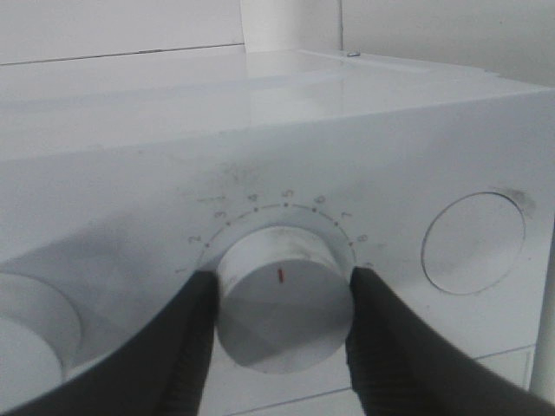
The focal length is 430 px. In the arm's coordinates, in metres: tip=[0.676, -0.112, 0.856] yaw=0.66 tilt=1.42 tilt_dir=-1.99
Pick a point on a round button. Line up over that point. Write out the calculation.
Round button: at (473, 243)
Spot straight below the gripper: (278, 304)
Offset right in the image ~ -0.011 m (as if seen from straight overhead; perspective puts the point's pixel right of the landing spot)
Offset up in the image ~ -0.001 m
Image right, in the arm's axes = (cos(yaw), sin(yaw)) = (cos(0.66), sin(0.66)) = (0.790, 0.613)
Image up, in the arm's axes = (-sin(yaw), cos(yaw)) = (-0.613, 0.790)
Move = offset right * image right + offset up * image up = -0.011 * (0.790, 0.613) + (-0.001) * (-0.613, 0.790) = (-0.008, -0.008) m
New position = tip + move = (0.676, -0.112) + (-0.008, -0.008) = (0.668, -0.120) m
Distance to move = sqrt((-0.008)**2 + (-0.008)**2) = 0.011 m
Lined up before the move (within 0.02 m)? 0.011 < 0.02, so yes
